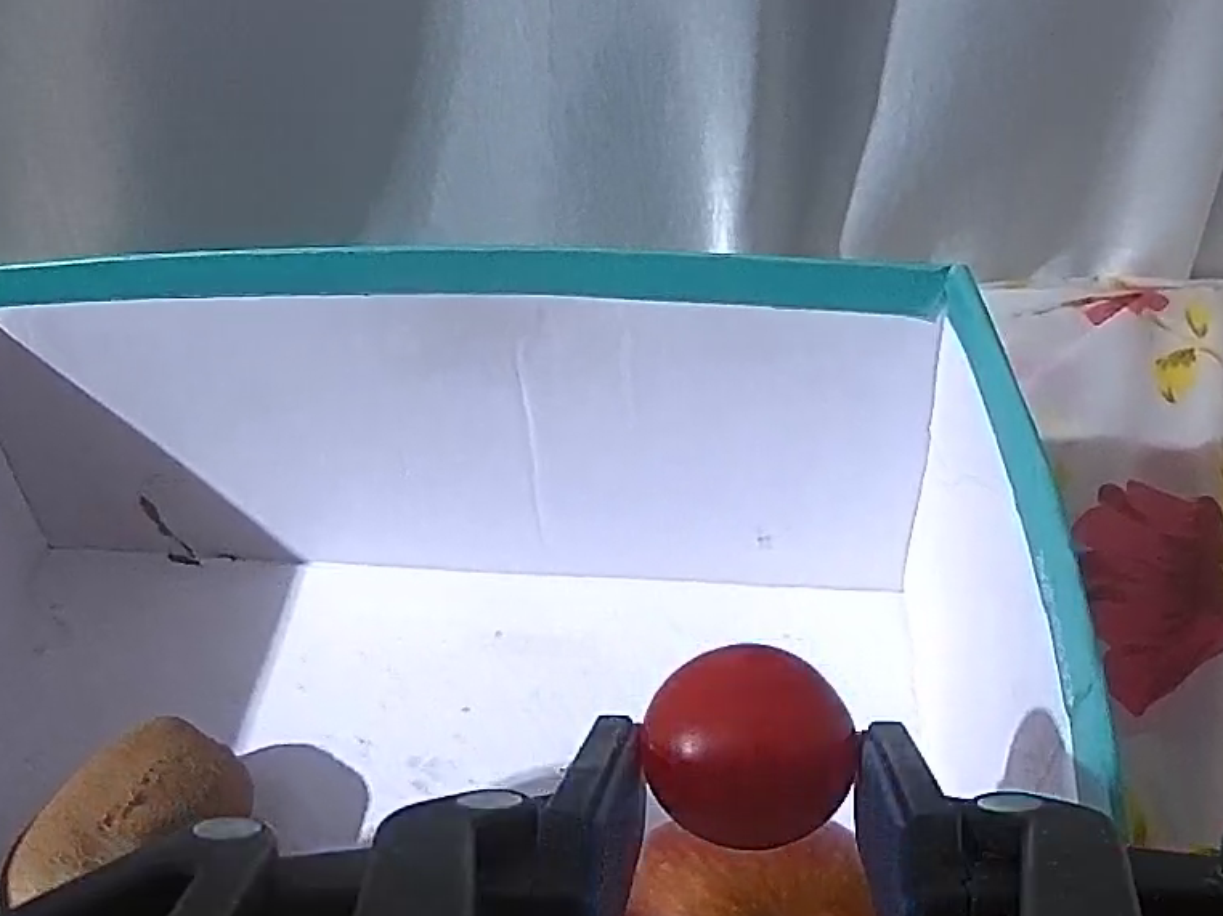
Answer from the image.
Which way in the image should the small red tomato @ (x=747, y=738) be dragged so it ends up nearer the brownish fruit @ (x=137, y=804), left or right? Format: JSON -> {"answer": "left"}
Is the pixel column number of the brownish fruit @ (x=137, y=804) higher than that of the image's centre column? Format: JSON -> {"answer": "no"}
First claim: the brownish fruit @ (x=137, y=804) is not nearer the camera than the small red tomato @ (x=747, y=738). Second claim: the small red tomato @ (x=747, y=738) is not nearer the camera than the brownish fruit @ (x=137, y=804). Which is mistaken, the first claim or the second claim? Format: JSON -> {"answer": "the second claim"}
